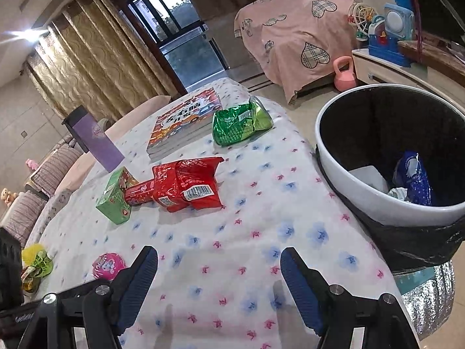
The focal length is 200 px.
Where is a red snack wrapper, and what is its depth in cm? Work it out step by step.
Location: (183, 182)
Endpoints: (154, 188), (216, 181)
Apparent span = sqrt((216 - 154)^2 + (188 - 181)^2) = 62 px
Actual span ≈ 7.1 cm
Distance = focal length * actual span / apparent span = 200 * 7.1 / 62 = 22.9 cm
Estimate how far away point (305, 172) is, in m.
0.18
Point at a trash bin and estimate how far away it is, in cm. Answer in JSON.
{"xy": [368, 125], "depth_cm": 21.0}
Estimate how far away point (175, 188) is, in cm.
21.0
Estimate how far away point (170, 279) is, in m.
0.18
